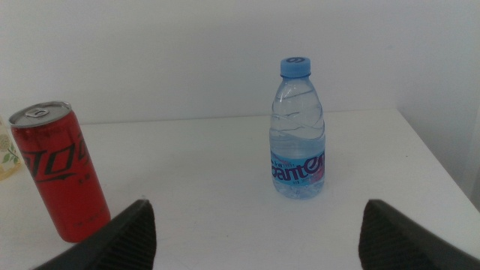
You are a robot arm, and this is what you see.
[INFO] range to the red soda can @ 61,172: 0.328 meters.
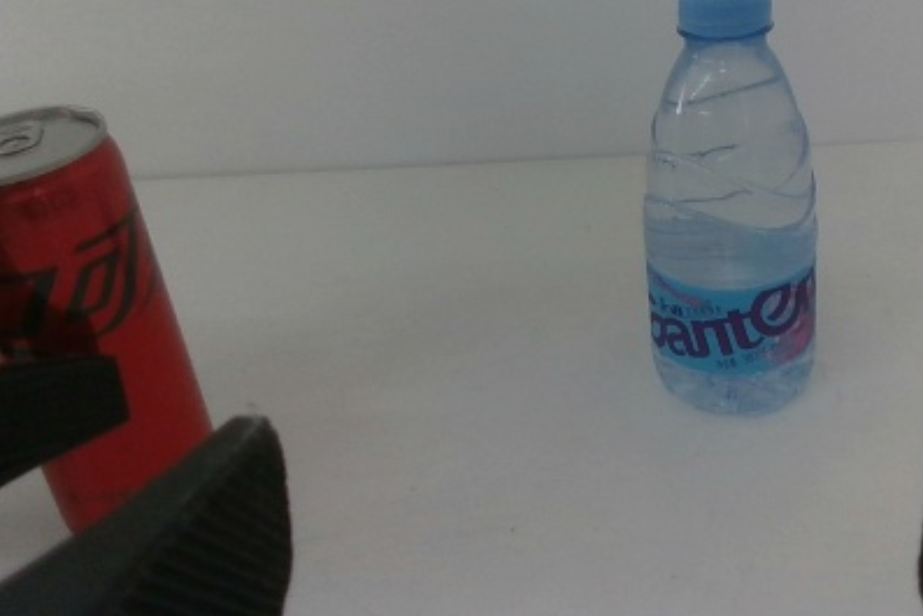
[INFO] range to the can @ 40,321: 0.293 meters.
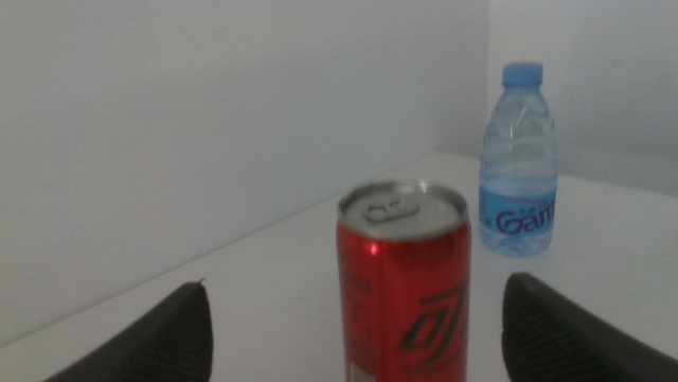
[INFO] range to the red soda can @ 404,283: 0.215 meters.
